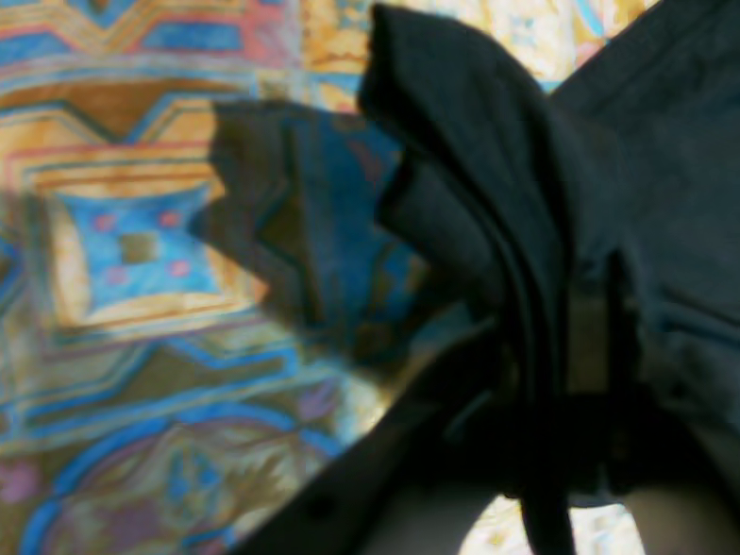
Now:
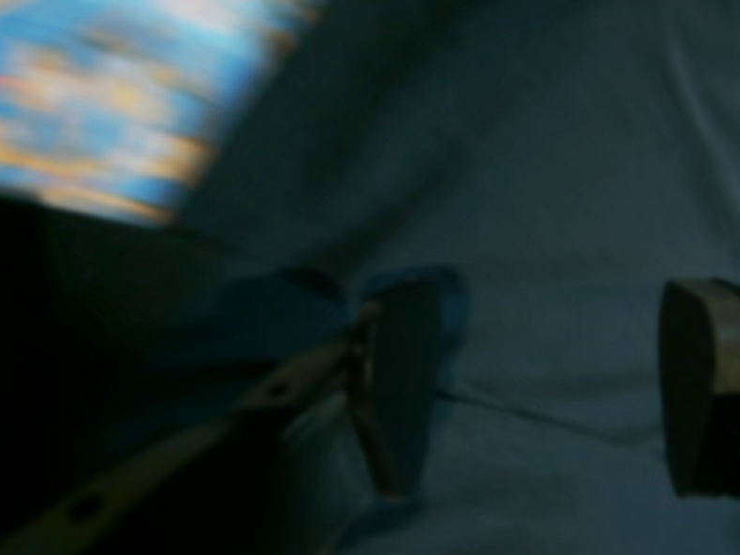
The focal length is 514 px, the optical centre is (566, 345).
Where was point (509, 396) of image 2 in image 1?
hidden
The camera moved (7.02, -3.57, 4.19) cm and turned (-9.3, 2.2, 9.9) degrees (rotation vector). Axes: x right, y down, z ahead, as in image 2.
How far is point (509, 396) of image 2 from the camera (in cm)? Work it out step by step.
In image 1: hidden, so can't triangulate
Estimated depth: about 20.0 cm
